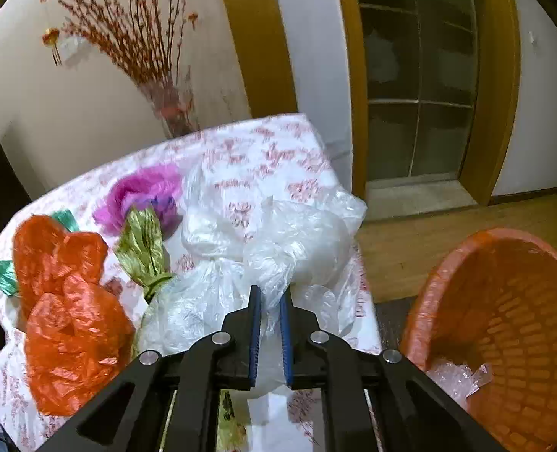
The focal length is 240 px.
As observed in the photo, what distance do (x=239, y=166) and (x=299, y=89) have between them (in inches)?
23.10

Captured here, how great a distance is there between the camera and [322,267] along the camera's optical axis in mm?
127

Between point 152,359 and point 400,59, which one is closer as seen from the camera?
point 152,359

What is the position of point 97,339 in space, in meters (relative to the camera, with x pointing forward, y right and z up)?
(0.107, -0.118, -0.073)

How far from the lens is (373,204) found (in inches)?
50.78

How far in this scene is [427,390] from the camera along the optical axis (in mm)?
45

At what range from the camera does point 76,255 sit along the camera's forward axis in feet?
0.452

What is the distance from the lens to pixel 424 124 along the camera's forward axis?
1.073 meters

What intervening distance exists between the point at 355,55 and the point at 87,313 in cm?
89.1

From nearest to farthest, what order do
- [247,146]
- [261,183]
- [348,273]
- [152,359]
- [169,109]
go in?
[152,359] < [348,273] < [261,183] < [247,146] < [169,109]

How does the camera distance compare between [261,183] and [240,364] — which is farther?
[261,183]

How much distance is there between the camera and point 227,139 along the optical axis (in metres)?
0.363

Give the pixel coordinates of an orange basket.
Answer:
(509,329)

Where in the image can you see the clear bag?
(272, 245)

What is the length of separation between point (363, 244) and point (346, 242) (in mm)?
1056

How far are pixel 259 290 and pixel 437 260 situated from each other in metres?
1.179

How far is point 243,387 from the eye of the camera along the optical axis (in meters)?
0.060

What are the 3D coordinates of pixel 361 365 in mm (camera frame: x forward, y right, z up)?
(66, 28, -47)

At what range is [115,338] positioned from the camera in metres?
0.118
